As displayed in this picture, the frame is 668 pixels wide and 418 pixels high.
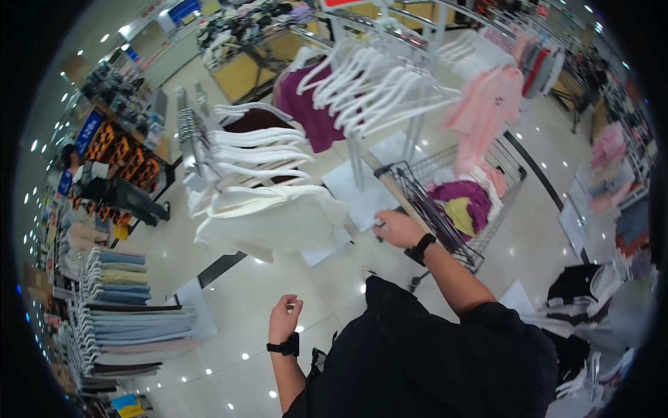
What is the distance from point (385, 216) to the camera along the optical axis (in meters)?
0.542

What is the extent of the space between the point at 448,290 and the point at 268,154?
0.509m

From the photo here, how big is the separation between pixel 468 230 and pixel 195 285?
219.6 centimetres

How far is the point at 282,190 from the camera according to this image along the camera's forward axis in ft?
1.440

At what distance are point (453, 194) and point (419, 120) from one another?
26.71 inches

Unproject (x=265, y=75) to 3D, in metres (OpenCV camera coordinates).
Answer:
(-0.844, -1.606, 1.963)

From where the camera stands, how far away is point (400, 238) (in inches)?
18.96

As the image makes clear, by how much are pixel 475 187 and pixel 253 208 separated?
41.19 inches

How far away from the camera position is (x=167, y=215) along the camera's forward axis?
75.04 inches

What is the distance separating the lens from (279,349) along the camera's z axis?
0.433 metres

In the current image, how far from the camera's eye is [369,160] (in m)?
1.771

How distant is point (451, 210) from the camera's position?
0.911 metres

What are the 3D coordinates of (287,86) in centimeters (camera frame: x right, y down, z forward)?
(-24.5, -60.7, 85.4)

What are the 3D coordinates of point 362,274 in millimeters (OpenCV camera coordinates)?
(168, 423, 1503)

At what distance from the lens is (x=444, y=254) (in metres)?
0.427

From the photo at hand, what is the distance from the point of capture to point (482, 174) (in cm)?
97.4

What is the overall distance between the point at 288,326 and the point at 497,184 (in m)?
1.311
